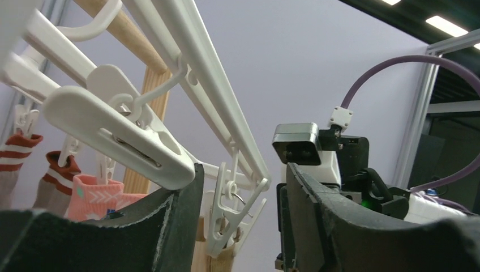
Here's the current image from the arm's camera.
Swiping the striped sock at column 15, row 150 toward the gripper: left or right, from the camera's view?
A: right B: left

A

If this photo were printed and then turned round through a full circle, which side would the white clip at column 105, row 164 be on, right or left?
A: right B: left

B

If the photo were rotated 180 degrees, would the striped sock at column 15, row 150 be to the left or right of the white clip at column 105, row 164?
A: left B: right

B

